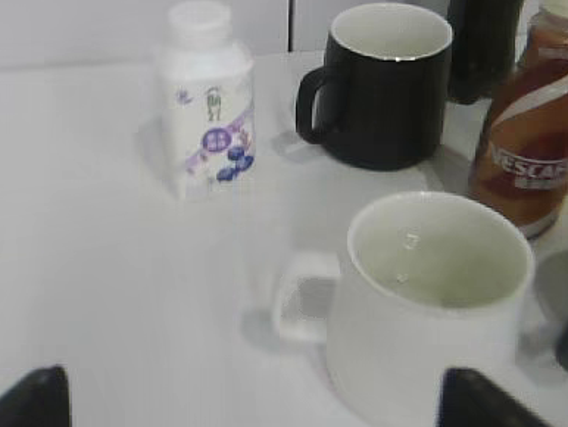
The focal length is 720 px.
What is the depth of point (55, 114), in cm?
56.7
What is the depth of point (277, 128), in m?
0.551
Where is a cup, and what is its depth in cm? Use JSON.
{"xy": [381, 81], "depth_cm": 46.5}
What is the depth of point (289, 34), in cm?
63.5
